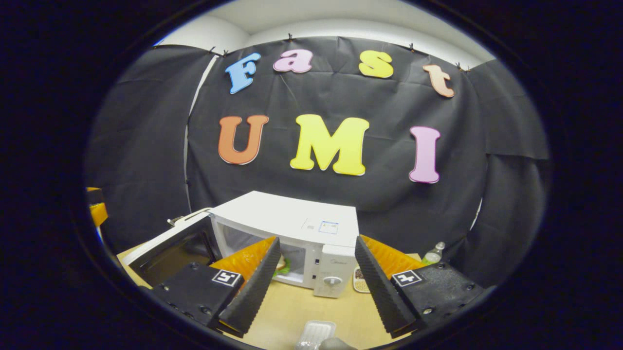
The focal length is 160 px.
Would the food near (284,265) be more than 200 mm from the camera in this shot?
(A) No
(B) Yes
B
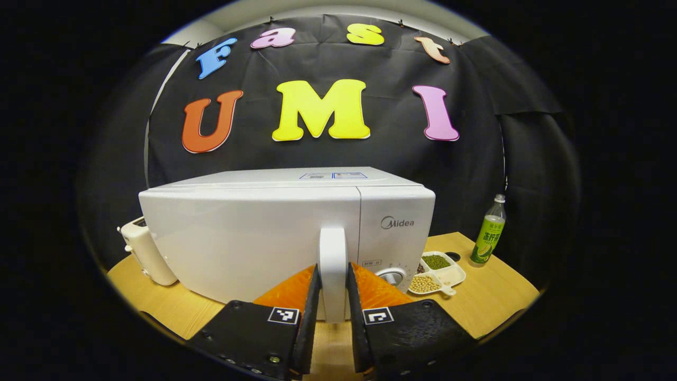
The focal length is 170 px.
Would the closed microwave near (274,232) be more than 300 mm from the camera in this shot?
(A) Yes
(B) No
B
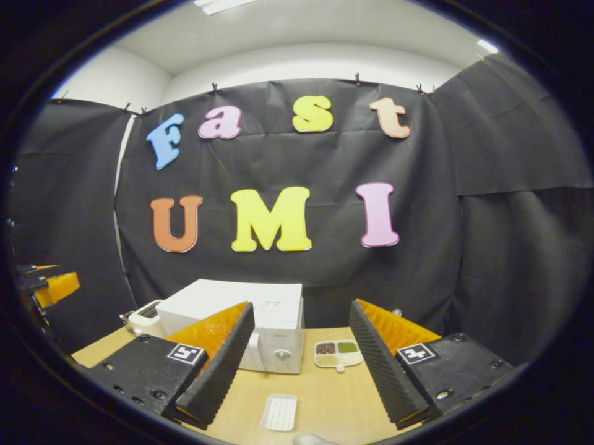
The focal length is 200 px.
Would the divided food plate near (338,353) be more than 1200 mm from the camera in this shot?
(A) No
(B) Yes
A
